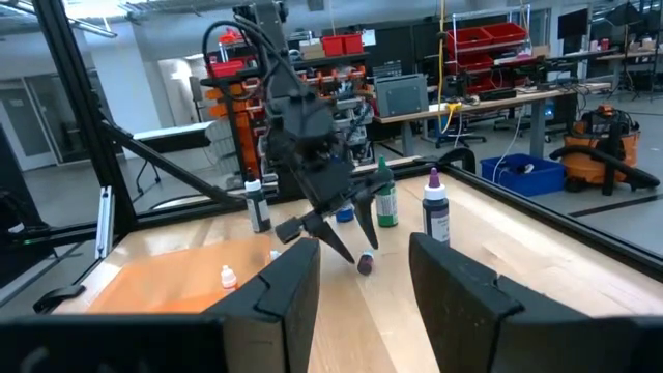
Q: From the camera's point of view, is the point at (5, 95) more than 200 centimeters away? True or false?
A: true
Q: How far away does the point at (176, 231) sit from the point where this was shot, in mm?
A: 676 millimeters
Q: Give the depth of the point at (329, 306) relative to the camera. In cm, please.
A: 38.2 centimeters
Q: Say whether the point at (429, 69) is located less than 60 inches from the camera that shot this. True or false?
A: false
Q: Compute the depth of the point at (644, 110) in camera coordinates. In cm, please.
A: 401.0 centimeters
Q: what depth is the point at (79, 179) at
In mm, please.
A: 4003 millimeters
